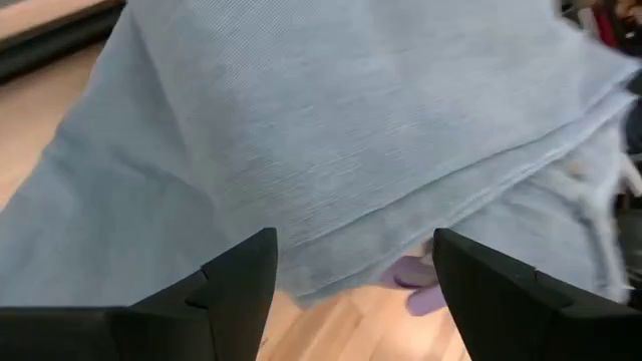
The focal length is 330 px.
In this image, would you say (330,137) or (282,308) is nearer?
(330,137)

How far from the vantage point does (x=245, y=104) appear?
0.473 feet

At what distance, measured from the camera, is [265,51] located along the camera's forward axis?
0.491 feet

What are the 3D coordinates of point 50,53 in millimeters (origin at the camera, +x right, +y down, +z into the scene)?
(-208, -99, 244)

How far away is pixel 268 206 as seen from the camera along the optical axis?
5.61 inches

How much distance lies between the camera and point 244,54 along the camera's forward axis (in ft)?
0.485

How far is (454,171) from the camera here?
0.540 ft

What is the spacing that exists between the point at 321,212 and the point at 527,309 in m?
0.089

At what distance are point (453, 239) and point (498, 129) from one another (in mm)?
115

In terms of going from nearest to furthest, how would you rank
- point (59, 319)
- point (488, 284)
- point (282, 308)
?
point (59, 319) < point (488, 284) < point (282, 308)

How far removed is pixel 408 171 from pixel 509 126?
76 mm

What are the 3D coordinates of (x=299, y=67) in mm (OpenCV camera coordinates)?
(-12, -54, 152)

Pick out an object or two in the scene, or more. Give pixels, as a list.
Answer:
- blue cloth (350, 130)

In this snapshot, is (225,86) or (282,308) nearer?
(225,86)

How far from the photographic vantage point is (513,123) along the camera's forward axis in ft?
0.604

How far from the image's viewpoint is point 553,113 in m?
0.196

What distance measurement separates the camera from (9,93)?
0.232 m

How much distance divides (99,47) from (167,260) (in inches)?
7.38
